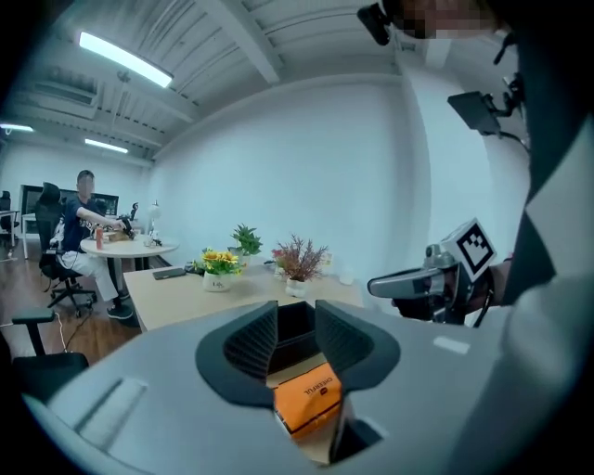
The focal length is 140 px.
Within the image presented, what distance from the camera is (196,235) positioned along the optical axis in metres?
1.686

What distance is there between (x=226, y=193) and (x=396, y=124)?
5.783 ft

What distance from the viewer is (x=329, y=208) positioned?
1.033 m

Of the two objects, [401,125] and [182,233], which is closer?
[401,125]

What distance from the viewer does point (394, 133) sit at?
0.808 meters

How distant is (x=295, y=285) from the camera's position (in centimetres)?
60.6

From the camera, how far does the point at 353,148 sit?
0.944 metres

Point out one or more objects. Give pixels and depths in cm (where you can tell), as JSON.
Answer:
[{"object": "tissue box", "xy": [297, 327], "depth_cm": 39.0}, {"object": "orange pack", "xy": [306, 397]}]

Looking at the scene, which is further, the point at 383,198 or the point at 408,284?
the point at 383,198

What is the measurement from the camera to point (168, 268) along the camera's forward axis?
2.006ft

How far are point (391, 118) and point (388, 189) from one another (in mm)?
634

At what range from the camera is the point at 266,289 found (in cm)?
65.2

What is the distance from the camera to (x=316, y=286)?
763mm

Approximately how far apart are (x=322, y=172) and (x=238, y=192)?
88.6cm

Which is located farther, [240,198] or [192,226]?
[192,226]

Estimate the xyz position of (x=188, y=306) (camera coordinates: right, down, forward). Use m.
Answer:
(-0.384, 0.254, 0.393)

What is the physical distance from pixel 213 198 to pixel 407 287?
1892 millimetres

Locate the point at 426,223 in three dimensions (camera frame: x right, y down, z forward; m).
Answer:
(0.870, -0.083, 0.744)
